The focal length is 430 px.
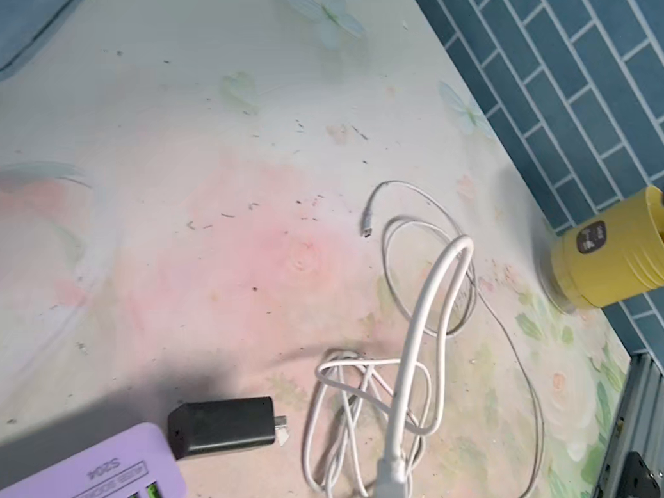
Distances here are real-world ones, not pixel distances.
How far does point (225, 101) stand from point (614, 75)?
20.24 inches

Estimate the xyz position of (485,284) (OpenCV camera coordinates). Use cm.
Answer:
(18.3, 4.1, 48.8)

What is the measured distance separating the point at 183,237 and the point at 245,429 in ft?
0.47

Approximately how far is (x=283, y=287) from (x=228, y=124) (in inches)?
5.52

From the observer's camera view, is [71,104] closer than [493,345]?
Yes

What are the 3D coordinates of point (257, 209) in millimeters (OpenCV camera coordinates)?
(-58, -28, 370)

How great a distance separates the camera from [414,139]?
52.2cm

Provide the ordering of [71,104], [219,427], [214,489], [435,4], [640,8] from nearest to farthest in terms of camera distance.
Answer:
[219,427], [214,489], [71,104], [640,8], [435,4]

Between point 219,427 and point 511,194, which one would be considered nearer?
point 219,427

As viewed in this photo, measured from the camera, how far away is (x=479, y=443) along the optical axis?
1.281ft

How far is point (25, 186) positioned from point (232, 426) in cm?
18.7

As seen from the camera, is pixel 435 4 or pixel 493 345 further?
pixel 435 4

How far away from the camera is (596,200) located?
2.070 feet

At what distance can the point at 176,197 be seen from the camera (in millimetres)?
338

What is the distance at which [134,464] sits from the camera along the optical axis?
0.760ft

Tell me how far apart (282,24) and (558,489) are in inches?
21.62

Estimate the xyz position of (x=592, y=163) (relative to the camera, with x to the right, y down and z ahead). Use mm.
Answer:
(397, -120, 618)

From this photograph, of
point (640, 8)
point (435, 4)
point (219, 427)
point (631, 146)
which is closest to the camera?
point (219, 427)

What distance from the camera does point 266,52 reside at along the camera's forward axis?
0.45 meters

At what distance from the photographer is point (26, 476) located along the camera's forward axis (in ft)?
0.77

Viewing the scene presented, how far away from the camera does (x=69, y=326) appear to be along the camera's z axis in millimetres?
271

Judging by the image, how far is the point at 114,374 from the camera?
272 mm

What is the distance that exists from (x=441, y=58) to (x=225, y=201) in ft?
1.42
